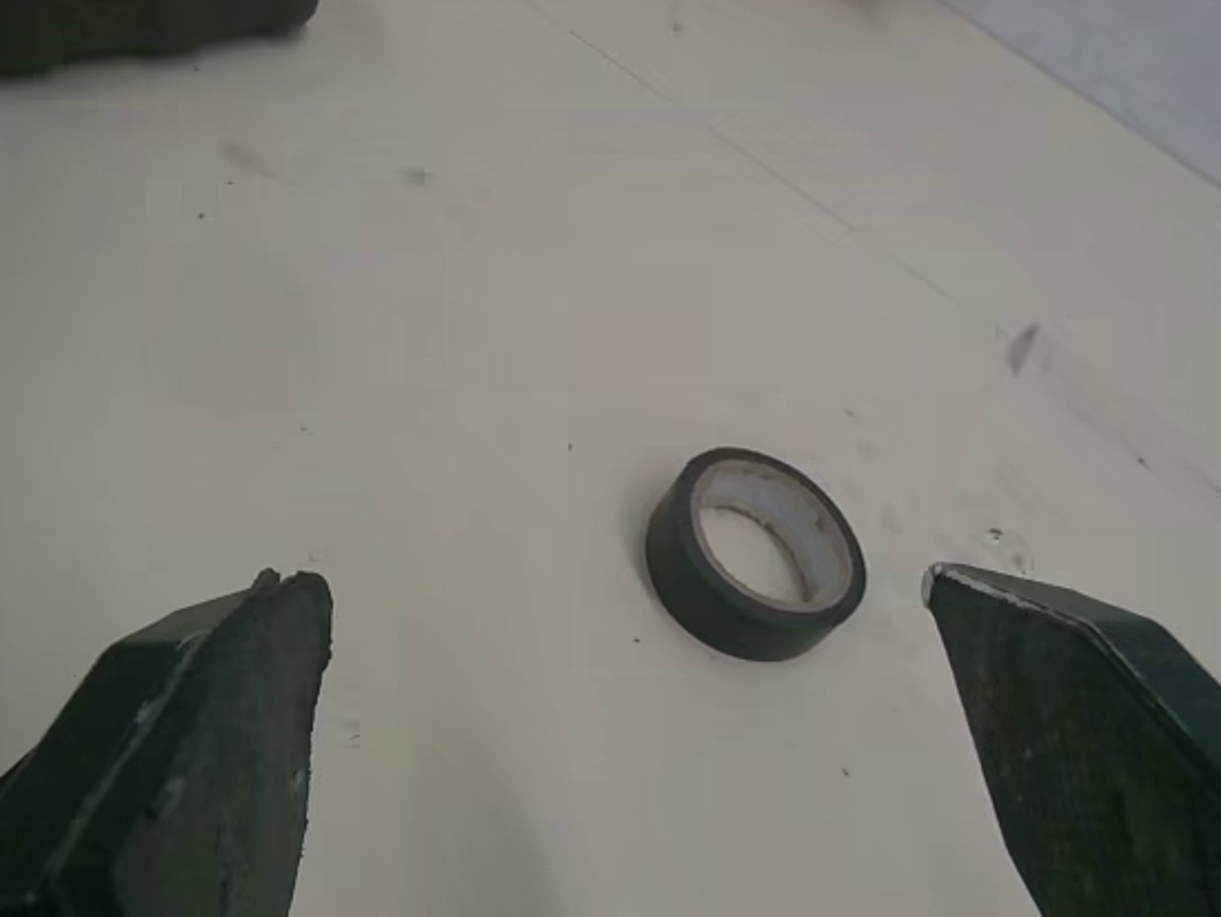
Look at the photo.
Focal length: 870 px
camera-to-black tape roll distance: 7.1 in.
the black tape roll est. width: 1.8 in.
